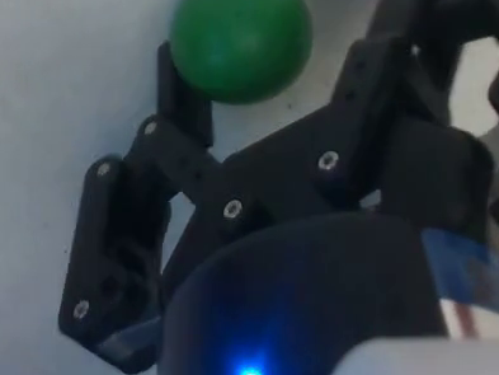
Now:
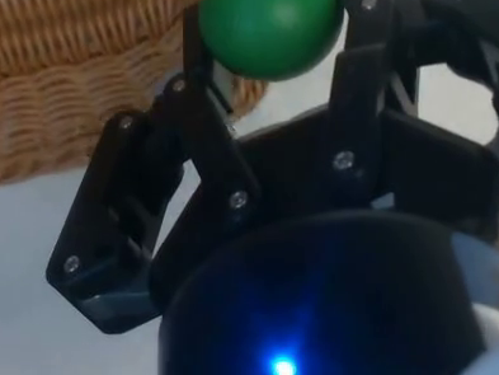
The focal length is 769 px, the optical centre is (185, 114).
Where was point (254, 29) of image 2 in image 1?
moved
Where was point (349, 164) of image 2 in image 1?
moved
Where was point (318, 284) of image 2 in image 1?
on the gripper
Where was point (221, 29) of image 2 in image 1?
moved
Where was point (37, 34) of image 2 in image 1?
out of view
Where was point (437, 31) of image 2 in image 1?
moved
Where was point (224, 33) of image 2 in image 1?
moved
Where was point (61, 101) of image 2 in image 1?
out of view
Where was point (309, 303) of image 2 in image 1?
on the gripper
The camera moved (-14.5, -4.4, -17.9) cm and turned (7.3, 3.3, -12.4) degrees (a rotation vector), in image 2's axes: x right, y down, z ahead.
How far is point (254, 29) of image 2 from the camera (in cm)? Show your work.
Match in image 1: it moved, so can't triangulate
Depth by eye ≈ 19.6 cm
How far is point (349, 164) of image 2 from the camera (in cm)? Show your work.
Match in image 1: it moved, so can't triangulate
Depth by eye ≈ 13.6 cm
